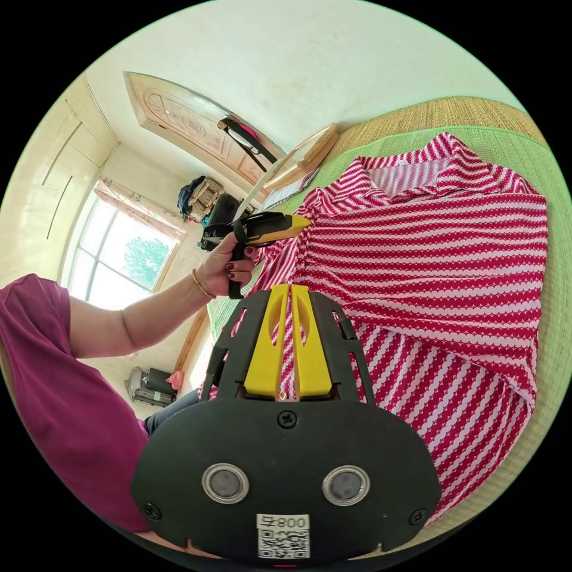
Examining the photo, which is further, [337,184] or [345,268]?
[337,184]

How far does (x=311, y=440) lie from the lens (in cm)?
3.8

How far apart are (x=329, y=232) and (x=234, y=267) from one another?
15.6 cm

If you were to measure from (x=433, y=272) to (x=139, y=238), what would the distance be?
3.522 m

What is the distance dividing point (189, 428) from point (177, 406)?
1.612 feet

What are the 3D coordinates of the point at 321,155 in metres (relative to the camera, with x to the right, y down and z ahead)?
(0.135, -0.506, 0.492)

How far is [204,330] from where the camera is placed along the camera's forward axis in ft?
9.014

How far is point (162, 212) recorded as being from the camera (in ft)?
6.837

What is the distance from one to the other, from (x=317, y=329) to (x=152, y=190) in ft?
10.831

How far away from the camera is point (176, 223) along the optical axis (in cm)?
224.4

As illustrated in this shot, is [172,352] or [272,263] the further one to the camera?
[172,352]

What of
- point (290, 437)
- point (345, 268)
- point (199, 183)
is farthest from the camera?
point (199, 183)

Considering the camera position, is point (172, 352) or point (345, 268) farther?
point (172, 352)

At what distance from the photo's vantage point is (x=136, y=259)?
2.265 m

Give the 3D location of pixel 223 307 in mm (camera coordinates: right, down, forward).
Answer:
(-208, 51, 541)

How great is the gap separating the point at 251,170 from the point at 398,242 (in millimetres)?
1678

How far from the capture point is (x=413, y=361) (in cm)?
11.6

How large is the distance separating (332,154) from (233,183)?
1.584m

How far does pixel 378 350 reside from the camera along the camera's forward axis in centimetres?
14.8

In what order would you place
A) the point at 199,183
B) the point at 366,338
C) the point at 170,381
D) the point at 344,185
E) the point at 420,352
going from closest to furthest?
1. the point at 420,352
2. the point at 366,338
3. the point at 344,185
4. the point at 199,183
5. the point at 170,381

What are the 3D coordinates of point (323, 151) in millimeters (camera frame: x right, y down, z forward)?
(144, -530, 491)

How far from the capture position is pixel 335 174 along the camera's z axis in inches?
15.42

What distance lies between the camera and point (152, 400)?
2.267m
